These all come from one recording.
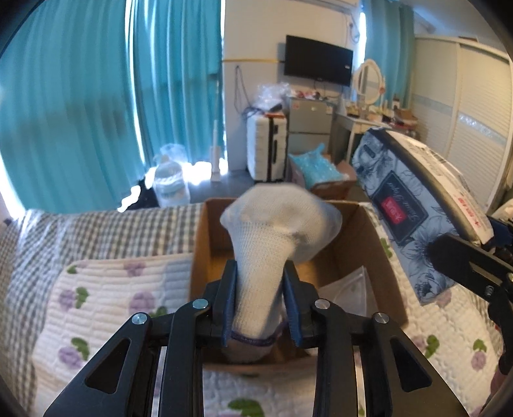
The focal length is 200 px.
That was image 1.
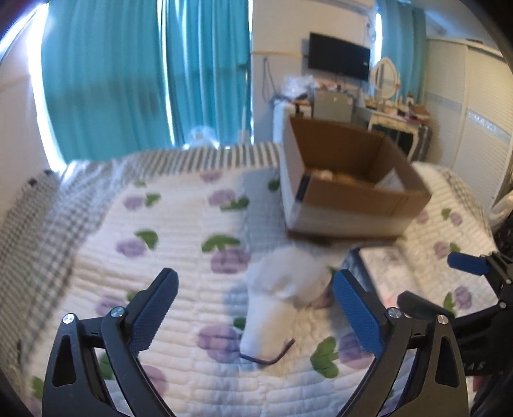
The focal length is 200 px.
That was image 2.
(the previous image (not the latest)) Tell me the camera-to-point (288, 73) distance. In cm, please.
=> Approximately 152.9 centimetres.
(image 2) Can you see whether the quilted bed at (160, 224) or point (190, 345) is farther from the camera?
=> The quilted bed at (160, 224).
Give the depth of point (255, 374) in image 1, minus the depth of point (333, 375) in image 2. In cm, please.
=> 5.0 centimetres.
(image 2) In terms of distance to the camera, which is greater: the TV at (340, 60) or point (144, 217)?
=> The TV at (340, 60).
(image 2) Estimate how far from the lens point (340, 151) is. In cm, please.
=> Approximately 35.3 centimetres.
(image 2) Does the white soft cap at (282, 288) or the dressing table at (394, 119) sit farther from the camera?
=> The dressing table.
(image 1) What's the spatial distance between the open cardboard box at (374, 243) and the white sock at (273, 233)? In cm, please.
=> Approximately 18.3 centimetres.
